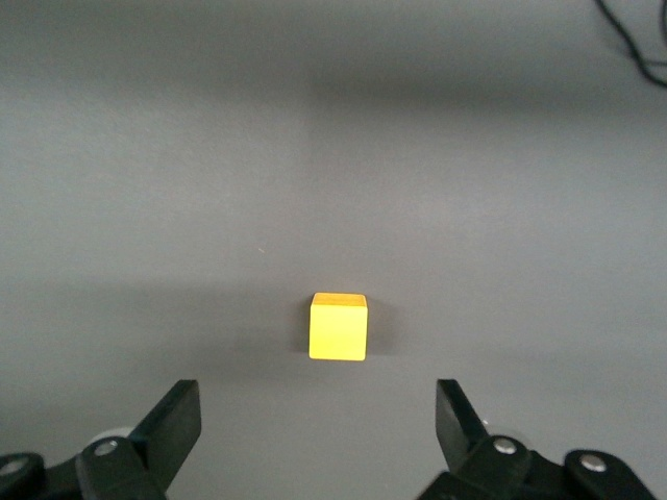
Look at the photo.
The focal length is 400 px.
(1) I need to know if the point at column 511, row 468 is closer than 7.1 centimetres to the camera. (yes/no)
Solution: No
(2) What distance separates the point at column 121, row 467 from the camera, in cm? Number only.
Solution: 9.8
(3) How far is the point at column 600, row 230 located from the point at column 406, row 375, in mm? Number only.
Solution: 241
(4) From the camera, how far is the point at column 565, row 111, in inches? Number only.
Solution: 15.0
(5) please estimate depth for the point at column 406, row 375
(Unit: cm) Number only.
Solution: 41.3
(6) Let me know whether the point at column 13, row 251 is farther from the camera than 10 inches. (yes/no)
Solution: Yes
